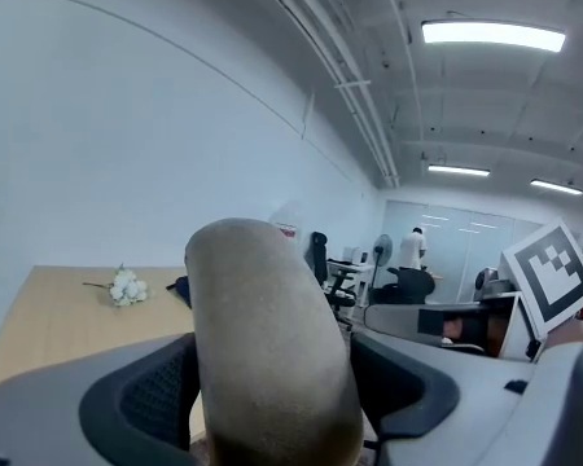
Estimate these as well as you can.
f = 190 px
Camera-wise, the point at (384, 264) or the point at (163, 237), which is closer?
A: the point at (384, 264)
B: the point at (163, 237)
B
Find the distance between the point at (167, 179) and the camera.
A: 64.2 centimeters
B: 106.5 centimeters
C: 292.7 centimeters
D: 176.6 centimeters
B
Work out how far the point at (298, 150) is from the camera's viewpoint.
A: 211.7 centimeters
B: 140.4 centimeters
A
What depth does the camera see the point at (140, 143) at?
A: 41.7 centimeters
B: 401.4 centimeters
C: 88.8 centimeters
D: 188.8 centimeters
C
Looking at this photo, is the point at (305, 320) or the point at (130, 149) farther from where the picture was taken?
A: the point at (305, 320)
B: the point at (130, 149)
B
What is the true 3D distance from the point at (167, 179) to the point at (298, 150)?
A: 146.7 centimeters
B: 78.1 centimeters
A
